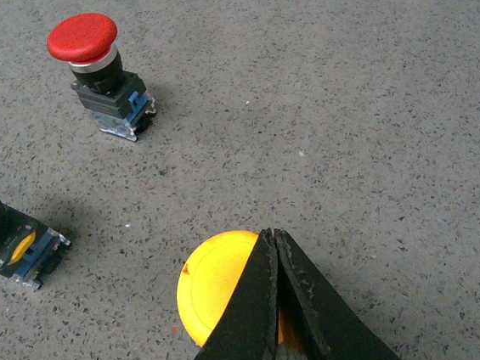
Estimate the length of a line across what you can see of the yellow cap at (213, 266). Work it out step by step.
Physical size ≈ 3.2 cm
Edges: (185, 329), (230, 231)
Size in pixels = √((230 - 185)² + (329 - 231)²) = 108 px
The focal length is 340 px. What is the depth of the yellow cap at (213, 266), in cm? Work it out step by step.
Depth = focal length · physical size / size in pixels = 340 · 3.2 / 108 = 10.1 cm
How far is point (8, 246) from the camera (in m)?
0.155
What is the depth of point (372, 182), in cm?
20.1
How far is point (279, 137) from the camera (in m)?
0.226
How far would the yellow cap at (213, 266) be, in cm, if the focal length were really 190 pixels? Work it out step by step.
Depth = focal length · physical size / size in pixels = 190 · 3.2 / 108 = 5.6 cm
